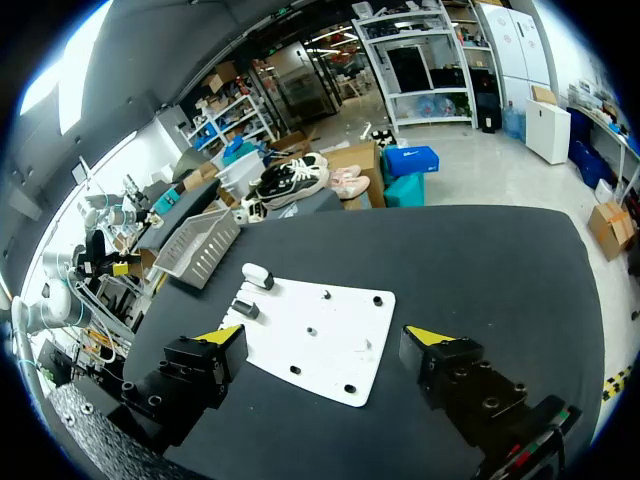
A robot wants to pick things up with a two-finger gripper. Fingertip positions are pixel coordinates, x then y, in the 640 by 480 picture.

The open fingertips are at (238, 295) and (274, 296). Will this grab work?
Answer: No

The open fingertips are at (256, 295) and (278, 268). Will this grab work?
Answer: Yes

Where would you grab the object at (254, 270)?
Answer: [[251, 293], [272, 265]]

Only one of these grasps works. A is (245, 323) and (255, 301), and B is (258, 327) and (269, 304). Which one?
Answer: A

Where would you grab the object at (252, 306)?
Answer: [[247, 296], [252, 328]]

